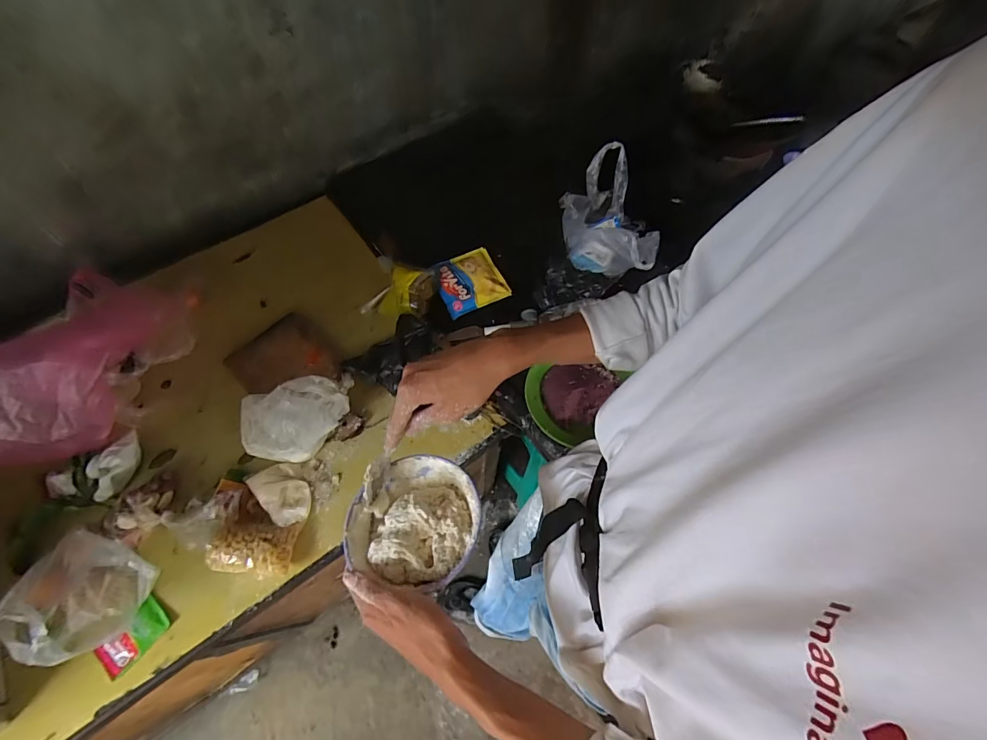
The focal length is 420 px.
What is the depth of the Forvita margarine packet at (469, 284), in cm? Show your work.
Opposite edges: (440, 296), (499, 271)
True size ≈ 13.7 cm
Size in the image = √((499 - 440)² + (296 - 271)²) = 64 px
Distance = focal length × true size / size in the image = 420 × 13.7 / 64 = 89.9 cm
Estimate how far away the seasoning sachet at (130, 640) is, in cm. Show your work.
Opposite edges: (103, 668), (165, 608)
True size ≈ 12.8 cm
Size in the image = √((165 - 103)² + (668 - 608)²) = 86 px
Distance = focal length × true size / size in the image = 420 × 12.8 / 86 = 62.5 cm
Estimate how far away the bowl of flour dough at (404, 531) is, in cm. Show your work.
Opposite edges: (345, 522), (481, 522)
True size ≈ 14.9 cm
Size in the image = 481 - 345 = 136 px
Distance = focal length × true size / size in the image = 420 × 14.9 / 136 = 46.0 cm
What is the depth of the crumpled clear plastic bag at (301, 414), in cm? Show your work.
Opposite edges: (239, 411), (349, 411)
True size ≈ 19.1 cm
Size in the image = 349 - 239 = 110 px
Distance = focal length × true size / size in the image = 420 × 19.1 / 110 = 72.9 cm
